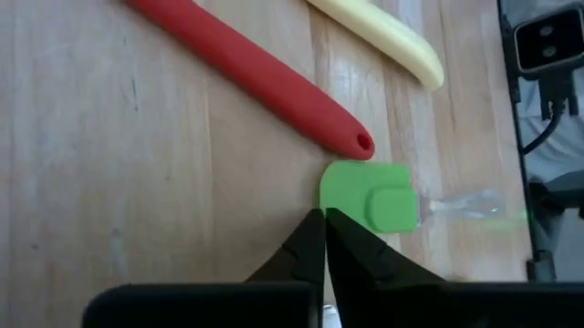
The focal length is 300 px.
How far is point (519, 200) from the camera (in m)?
0.231
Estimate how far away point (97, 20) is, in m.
0.069
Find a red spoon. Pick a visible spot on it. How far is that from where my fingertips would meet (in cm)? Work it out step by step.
Where the fingertips would meet: at (321, 218), depth ≈ 11.0 cm
Red spoon: at (303, 106), depth ≈ 9.0 cm
Ahead = object depth − fingertip depth = 9.0 − 11.0 = -2.0 cm
Right of the fingertips ≈ -0.7 cm
Down from the fingertips ≈ -3.8 cm
Distance = √(ahead² + right² + down²) = √((-2.0)² + (-0.7)² + (-3.8)²) = 4.4 cm
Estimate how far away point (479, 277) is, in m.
0.170
